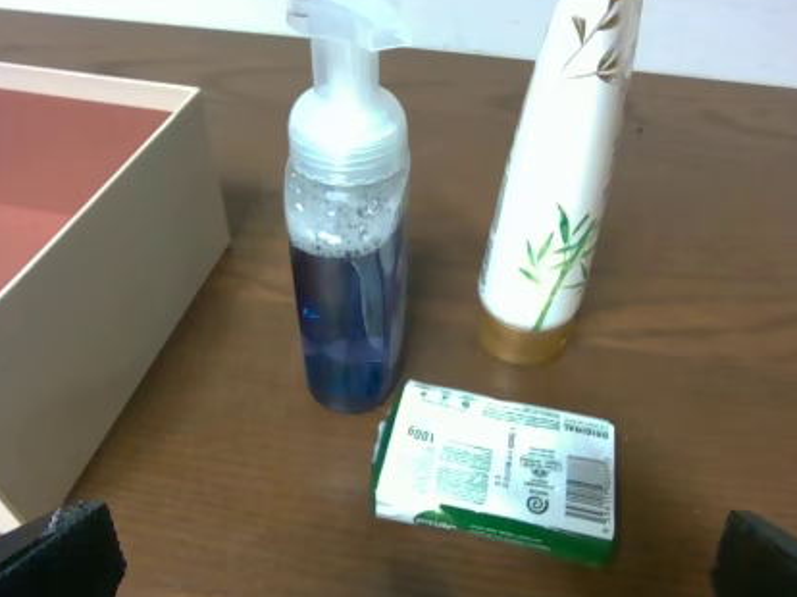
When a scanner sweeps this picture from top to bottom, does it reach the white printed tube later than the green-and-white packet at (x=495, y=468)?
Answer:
no
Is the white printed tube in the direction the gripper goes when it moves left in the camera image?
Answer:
no
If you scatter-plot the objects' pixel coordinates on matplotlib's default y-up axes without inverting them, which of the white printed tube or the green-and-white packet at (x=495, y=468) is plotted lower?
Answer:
the white printed tube
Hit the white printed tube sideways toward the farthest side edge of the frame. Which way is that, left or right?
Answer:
left
